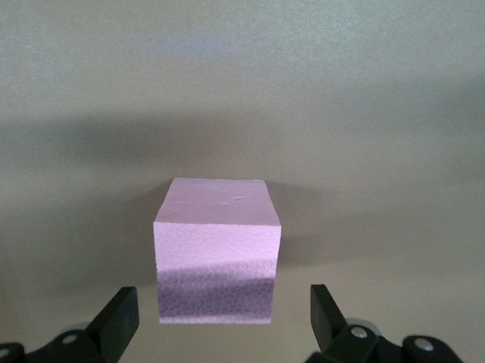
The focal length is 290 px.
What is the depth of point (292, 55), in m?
0.17
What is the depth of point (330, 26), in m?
0.16
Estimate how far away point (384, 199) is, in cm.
19.8
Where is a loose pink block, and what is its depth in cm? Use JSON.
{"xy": [217, 242], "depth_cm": 13.4}
